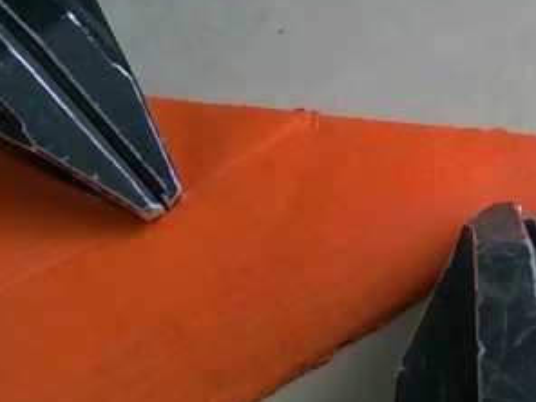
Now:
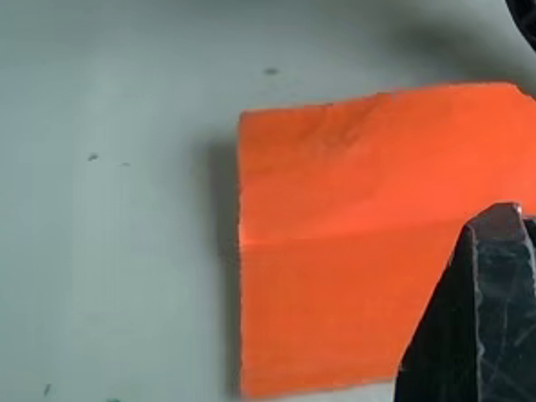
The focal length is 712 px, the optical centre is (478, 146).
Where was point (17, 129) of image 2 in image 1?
out of view
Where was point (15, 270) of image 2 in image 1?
out of view
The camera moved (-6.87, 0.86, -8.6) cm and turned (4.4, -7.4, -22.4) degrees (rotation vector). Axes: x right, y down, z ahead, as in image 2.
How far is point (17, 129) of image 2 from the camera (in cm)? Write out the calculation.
Same point in image 1: out of view, so can't triangulate
Depth ≈ 19.5 cm
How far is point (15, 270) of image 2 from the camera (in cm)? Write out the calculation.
Same point in image 1: out of view, so can't triangulate
Depth ≈ 16.7 cm
